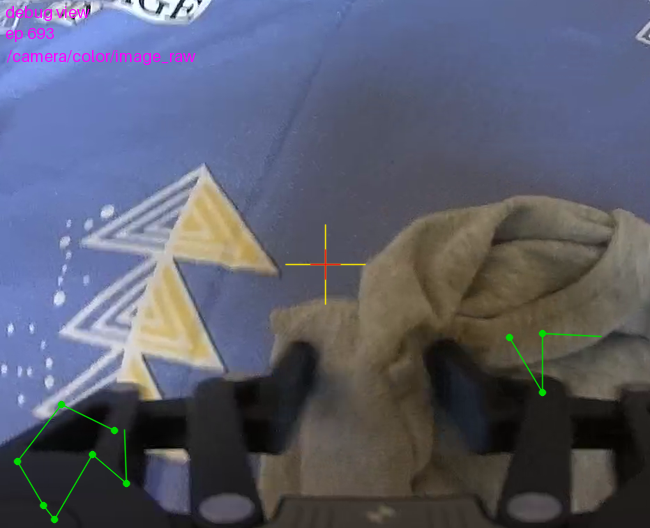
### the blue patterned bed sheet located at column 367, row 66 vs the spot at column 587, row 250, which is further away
blue patterned bed sheet located at column 367, row 66

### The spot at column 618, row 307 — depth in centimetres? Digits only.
14.6

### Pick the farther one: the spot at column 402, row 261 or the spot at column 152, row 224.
spot at column 152, row 224

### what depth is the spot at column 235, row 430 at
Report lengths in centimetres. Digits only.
8.3

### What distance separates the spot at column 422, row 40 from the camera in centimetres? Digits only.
29.0

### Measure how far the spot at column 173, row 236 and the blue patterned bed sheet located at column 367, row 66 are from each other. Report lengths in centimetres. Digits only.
14.7

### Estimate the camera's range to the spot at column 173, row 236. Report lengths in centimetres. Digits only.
21.6

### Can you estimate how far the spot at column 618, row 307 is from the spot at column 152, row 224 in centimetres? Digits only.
18.8

